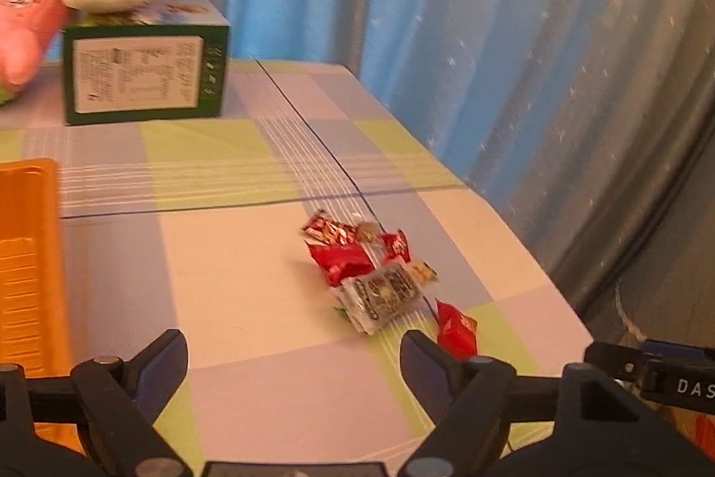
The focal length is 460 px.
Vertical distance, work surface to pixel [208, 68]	69 mm
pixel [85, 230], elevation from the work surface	0 mm
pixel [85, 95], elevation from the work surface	40 mm
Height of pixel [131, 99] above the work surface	31 mm
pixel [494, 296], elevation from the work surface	0 mm
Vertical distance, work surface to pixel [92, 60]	83 mm
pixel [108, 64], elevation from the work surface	78 mm
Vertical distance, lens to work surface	286 mm
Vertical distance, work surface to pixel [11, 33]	102 mm
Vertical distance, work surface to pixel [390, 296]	30 mm
